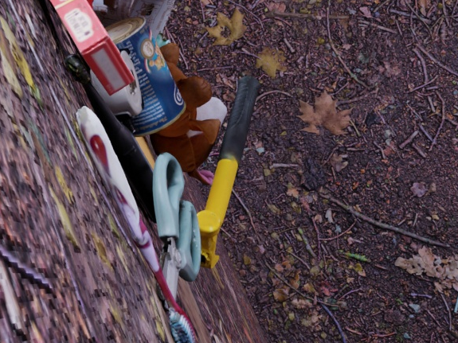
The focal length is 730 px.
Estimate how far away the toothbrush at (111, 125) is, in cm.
60.8
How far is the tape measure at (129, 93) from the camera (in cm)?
68.9
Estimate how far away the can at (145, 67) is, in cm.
78.4
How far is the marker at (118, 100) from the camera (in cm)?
73.4
